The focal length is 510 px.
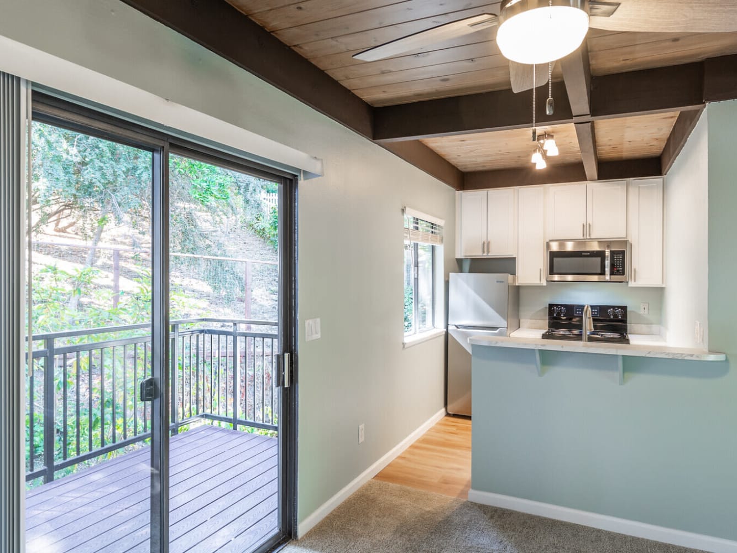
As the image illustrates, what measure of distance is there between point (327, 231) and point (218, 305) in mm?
815

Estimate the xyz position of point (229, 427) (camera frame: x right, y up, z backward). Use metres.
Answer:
(-0.65, -0.70, -2.36)

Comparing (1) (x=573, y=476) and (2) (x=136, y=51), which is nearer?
(2) (x=136, y=51)

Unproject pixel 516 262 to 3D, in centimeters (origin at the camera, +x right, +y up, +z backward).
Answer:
(143, 13, -489)

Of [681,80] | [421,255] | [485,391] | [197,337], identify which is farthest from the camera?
[421,255]

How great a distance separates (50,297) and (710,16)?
6.76ft

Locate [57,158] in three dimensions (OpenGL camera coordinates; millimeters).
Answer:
(-955, 363, -1560)

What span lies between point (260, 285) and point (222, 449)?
77cm

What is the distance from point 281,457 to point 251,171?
1.44 metres

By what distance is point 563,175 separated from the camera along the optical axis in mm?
4721

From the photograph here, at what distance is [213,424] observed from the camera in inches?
88.1

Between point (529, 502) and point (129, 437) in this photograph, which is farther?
point (529, 502)

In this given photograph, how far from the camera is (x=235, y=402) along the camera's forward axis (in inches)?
93.9

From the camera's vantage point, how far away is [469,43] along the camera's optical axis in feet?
7.46

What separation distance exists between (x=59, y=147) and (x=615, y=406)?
2779 millimetres

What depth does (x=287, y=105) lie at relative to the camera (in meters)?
2.48

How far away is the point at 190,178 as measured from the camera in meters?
2.08

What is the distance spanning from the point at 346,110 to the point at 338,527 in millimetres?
2342

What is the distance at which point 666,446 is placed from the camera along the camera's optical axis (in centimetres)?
261

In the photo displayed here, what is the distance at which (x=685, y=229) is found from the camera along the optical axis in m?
3.25

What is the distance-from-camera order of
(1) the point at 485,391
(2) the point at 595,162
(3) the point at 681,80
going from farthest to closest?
(2) the point at 595,162 > (1) the point at 485,391 > (3) the point at 681,80

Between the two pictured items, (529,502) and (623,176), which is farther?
(623,176)

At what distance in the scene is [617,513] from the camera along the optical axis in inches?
107
